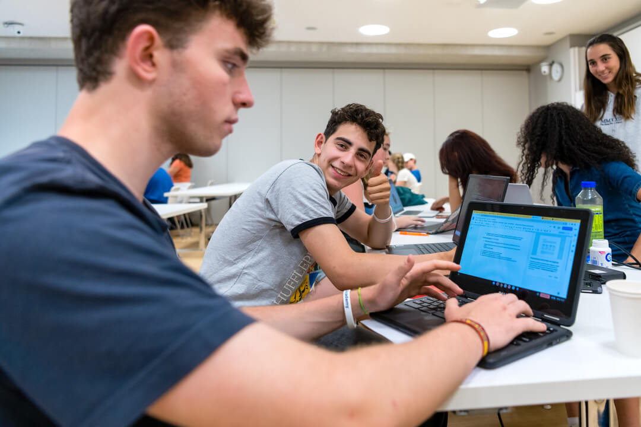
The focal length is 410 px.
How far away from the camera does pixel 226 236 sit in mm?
1267

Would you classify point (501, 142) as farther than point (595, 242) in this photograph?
Yes

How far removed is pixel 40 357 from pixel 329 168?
50.9 inches

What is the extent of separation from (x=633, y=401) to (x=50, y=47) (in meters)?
7.24

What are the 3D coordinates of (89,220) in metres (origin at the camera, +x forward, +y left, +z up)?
(0.41, 0.23, -0.01)

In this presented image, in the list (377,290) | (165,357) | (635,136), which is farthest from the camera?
(635,136)

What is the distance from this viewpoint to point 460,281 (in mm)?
1013

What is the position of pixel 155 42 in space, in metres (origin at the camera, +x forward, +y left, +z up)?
(0.54, 0.21, 0.22)

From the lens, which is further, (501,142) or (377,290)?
(501,142)

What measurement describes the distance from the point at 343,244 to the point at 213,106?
2.16ft

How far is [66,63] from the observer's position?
21.6ft

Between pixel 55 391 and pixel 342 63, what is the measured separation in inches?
275

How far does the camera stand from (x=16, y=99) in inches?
263

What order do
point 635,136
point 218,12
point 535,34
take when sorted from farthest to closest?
point 535,34
point 635,136
point 218,12

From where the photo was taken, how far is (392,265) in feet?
3.85

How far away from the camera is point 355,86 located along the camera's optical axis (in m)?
6.91

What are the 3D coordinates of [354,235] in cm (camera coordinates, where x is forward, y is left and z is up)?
(193, -16, -10)

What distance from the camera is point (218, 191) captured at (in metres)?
4.68

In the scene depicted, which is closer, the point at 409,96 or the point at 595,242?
the point at 595,242

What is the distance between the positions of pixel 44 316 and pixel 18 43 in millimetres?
7202

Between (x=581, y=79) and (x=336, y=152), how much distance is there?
19.0 ft

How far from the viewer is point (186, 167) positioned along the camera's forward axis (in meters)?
6.48

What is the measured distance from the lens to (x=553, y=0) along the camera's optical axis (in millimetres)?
4535
